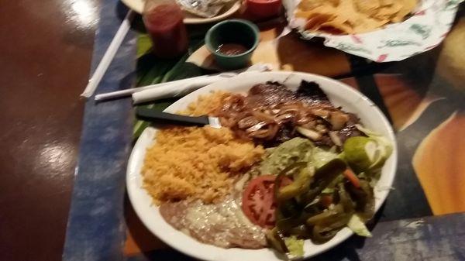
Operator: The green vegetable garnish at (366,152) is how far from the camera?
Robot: 34.1 in
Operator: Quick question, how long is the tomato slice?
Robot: 2.4 in
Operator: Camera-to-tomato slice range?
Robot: 34.4 in
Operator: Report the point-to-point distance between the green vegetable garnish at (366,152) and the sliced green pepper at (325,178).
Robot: 2.5 in
